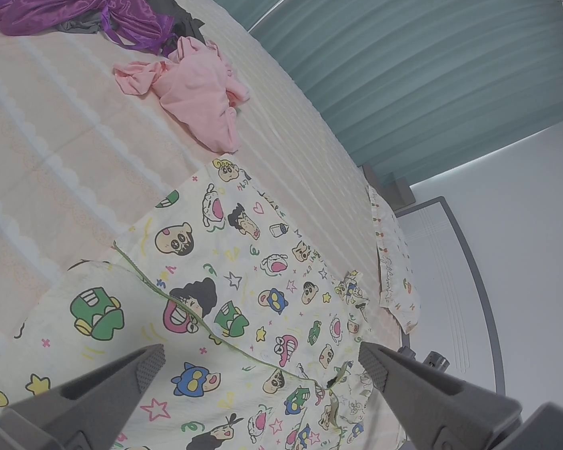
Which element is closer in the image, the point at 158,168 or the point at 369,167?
the point at 158,168

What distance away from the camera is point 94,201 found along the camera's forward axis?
6.31 inches

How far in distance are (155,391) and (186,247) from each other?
0.155m

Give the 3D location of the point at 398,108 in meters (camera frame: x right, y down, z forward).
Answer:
(0.834, -0.827, 1.283)

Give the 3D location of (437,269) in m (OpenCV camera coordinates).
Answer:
(0.903, 0.234, 1.029)

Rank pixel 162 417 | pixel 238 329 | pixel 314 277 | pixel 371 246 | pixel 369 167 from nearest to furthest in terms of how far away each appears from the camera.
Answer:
pixel 162 417, pixel 238 329, pixel 314 277, pixel 371 246, pixel 369 167

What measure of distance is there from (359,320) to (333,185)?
1.556 feet

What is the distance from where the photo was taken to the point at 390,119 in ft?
4.438

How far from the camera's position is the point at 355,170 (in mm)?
1239

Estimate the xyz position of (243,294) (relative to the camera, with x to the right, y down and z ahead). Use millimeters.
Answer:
(-50, 91, 260)

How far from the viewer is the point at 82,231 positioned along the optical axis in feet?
0.468

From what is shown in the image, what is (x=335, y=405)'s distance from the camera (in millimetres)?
301

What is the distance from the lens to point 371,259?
79.0 cm

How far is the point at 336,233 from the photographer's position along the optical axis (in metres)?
0.593

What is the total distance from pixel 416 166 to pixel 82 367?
6.707ft

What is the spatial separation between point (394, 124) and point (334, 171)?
3.168 ft

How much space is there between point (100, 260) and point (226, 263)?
14.7 cm

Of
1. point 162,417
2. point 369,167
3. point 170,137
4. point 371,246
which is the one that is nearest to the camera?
point 162,417

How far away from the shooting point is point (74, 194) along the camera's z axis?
0.478 ft

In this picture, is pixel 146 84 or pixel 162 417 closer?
pixel 162 417

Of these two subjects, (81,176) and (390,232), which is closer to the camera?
(81,176)

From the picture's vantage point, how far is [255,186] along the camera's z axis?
36.6 cm

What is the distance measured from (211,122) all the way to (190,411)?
374mm
